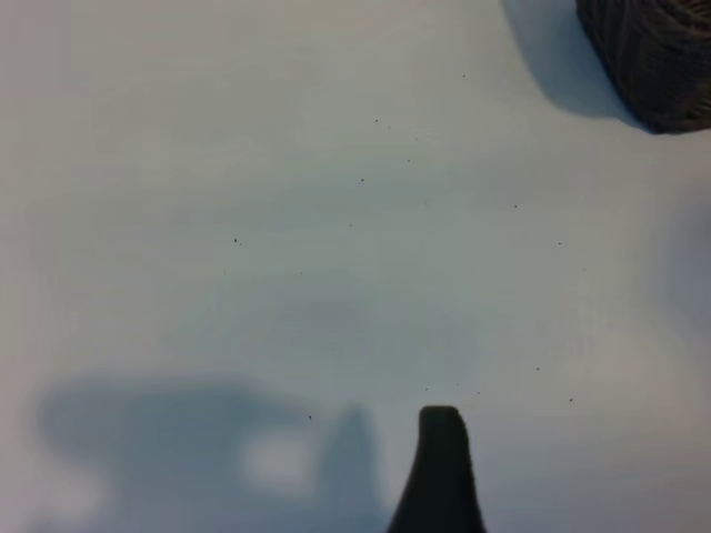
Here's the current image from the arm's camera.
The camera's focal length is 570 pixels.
Along the viewing direction, how far away is the spot at pixel <548, 295>?
1: 1284 millimeters 2: 271 millimeters 3: 125 millimeters 4: 590 millimeters
2
Camera-to-spot at pixel <64, 445> range?
1: 123 millimeters 2: 484 millimeters 3: 962 millimeters 4: 244 millimeters
4
depth of the basket at <656, 57>
1: 272 millimeters 2: 563 millimeters 3: 131 millimeters 4: 1167 millimeters
1
The spot at pixel <104, 177> is how far from the spot at pixel <64, 445>?
1: 42 millimeters 2: 23 millimeters 3: 132 millimeters 4: 74 millimeters
3
camera to the spot at pixel <596, 392> distance pls
1: 165 millimeters 2: 254 millimeters
2
